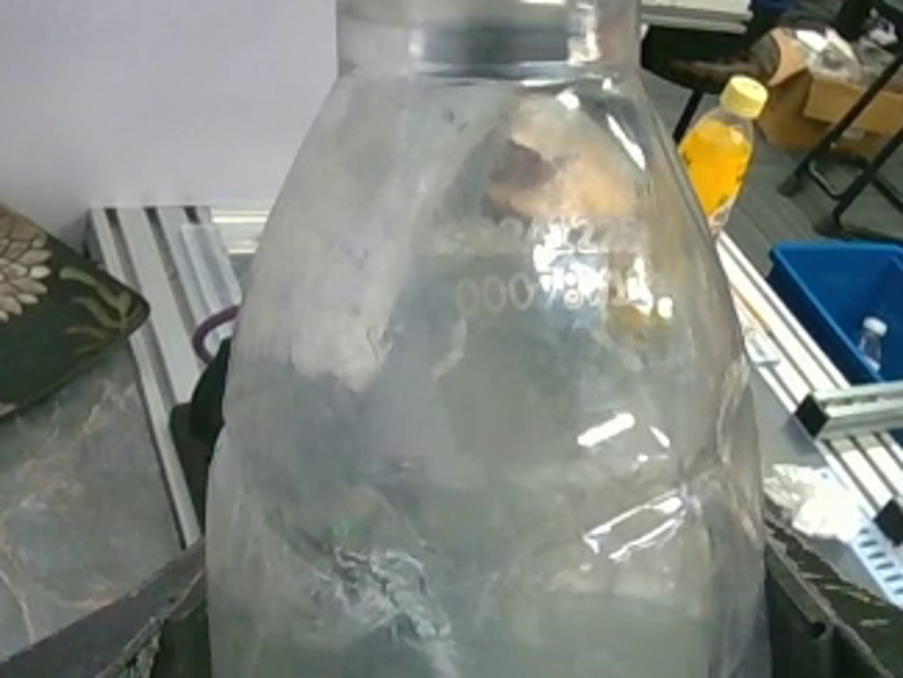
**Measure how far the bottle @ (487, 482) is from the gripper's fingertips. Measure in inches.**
2.5 inches

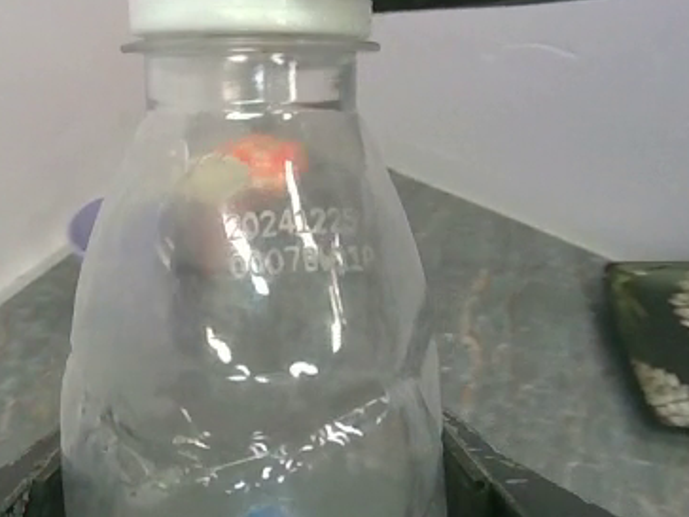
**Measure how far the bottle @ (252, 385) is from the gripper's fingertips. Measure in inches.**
2.5 inches

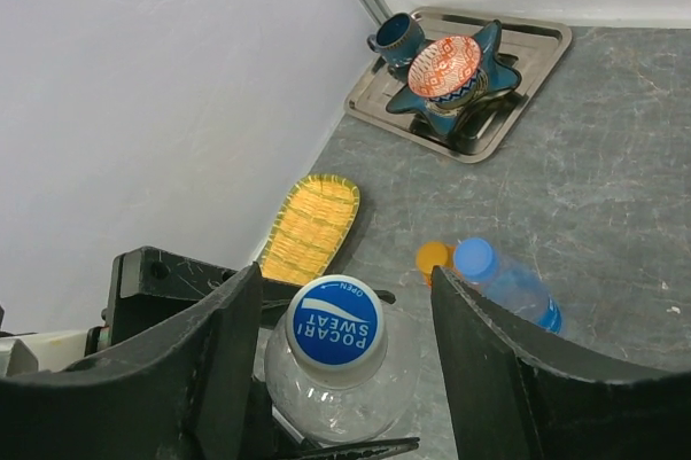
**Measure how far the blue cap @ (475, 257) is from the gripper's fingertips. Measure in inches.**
8.8 inches

